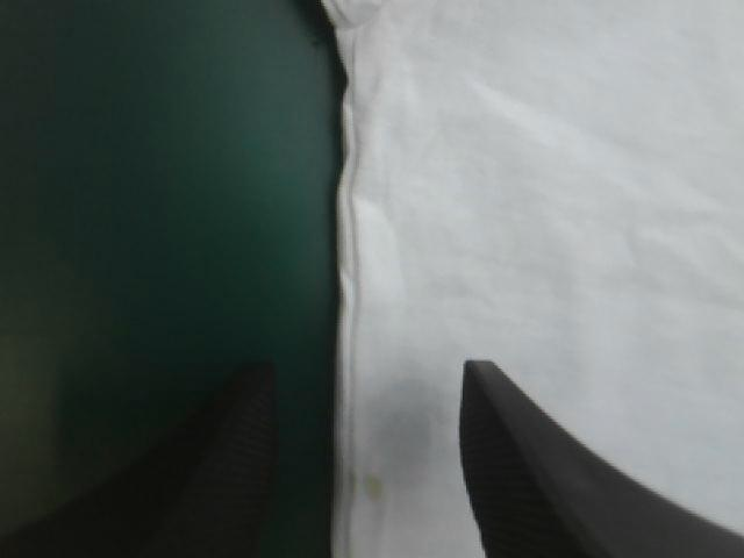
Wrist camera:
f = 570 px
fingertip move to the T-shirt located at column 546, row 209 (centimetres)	4 to the right / 3 up / 3 forward
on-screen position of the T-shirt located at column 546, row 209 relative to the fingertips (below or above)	above
